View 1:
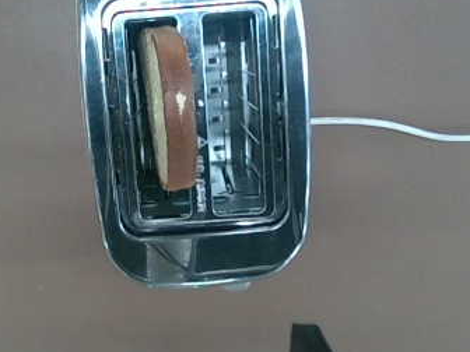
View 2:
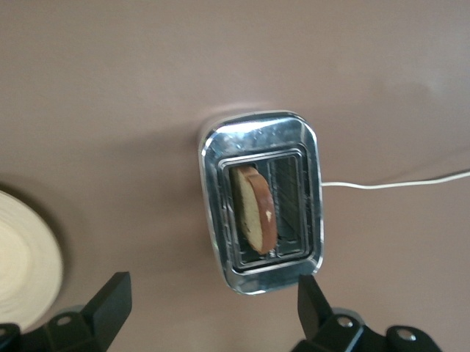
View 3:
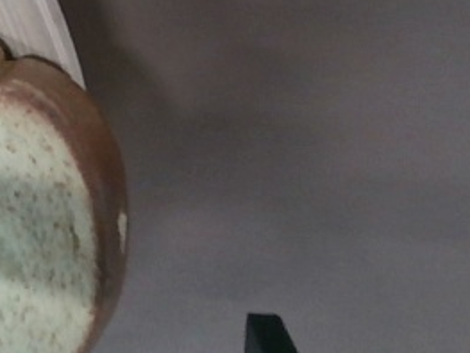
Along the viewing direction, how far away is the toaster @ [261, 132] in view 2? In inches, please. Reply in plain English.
Estimated at 13.8 inches.
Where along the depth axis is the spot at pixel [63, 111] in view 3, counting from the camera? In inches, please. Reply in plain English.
I'd say 6.8 inches.
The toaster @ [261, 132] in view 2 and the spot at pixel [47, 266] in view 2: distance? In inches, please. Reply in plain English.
About 18.3 inches apart.
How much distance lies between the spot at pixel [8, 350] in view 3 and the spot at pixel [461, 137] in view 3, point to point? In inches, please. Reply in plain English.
My estimate is 6.2 inches.
